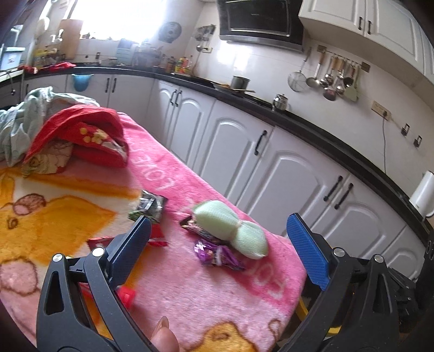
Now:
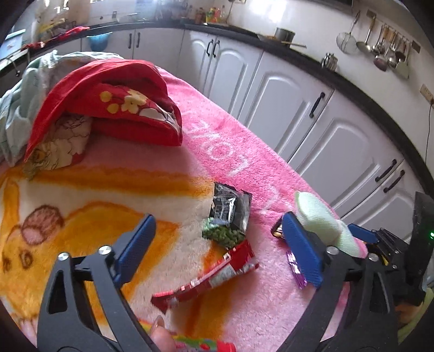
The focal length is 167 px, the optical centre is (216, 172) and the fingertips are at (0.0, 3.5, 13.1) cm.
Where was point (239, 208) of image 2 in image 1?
[154, 203]
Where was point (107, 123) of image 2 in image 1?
[82, 149]
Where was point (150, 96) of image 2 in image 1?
[110, 135]
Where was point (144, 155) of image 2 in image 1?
[102, 173]
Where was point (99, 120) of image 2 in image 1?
[77, 146]
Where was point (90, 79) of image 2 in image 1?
[74, 118]
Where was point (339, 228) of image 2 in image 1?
[236, 224]
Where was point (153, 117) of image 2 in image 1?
[109, 147]
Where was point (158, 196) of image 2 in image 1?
[107, 197]
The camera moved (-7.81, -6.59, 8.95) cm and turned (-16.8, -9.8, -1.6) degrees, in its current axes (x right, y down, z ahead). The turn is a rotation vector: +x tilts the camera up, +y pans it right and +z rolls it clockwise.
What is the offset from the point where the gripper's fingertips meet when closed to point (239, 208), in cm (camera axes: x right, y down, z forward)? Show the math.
Match in image 1: (154, 203)
Lens distortion: small
Corrected for the turn = (154, 203) rotated by (16.8, 9.8, 1.6) degrees = (185, 152)
Shift in y = 152 - 208 = -56 px
Pixels from centre = 152 - 172 = -20 px
Depth = (focal length × move down - pixels from centre × move ahead) / shift = (167 × (-6.59) - (-20) × 8.95) / (-56) = (-1100.53 - (-179)) / (-56) = -921.53 / (-56) = 16.5 cm
Right of the camera = (x - centre x) × depth / focal length = (239 - 216) × 16.5 / 167 = 2.3 cm
Down from the camera = (y - centre y) × depth / focal length = (208 - 172) × 16.5 / 167 = 3.6 cm
From the fingertips = (right, down, depth) - fingertips = (2.3, 3.6, 16.5) - (0.0, 3.5, 13.1) = (2.3, 0.1, 3.4) cm
Is that point where the fingertips would close? no
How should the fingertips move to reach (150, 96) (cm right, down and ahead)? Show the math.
Match in image 1: (110, 135)
Lens distortion: large, but it has little effect on this depth
Corrected for the turn = (110, 135) rotated by (16.8, 9.8, 1.6) degrees = (139, 82)
Shift in y = 82 - 96 = -14 px
Pixels from centre = 82 - 172 = -90 px
Depth = (focal length × move down - pixels from centre × move ahead) / shift = (167 × (-6.59) - (-90) × 8.95) / (-14) = (-1100.53 - (-805.5)) / (-14) = -295.03 / (-14) = 21.1 cm
Right of the camera ≈ -9.6 cm
Down from the camera ≈ -11.0 cm
From the fingertips = (right, down, depth) - fingertips = (-9.6, -11.0, 21.1) - (0.0, 3.5, 13.1) = (-9.6, -14.5, 8.0) cm
Is that point where the fingertips would close? no
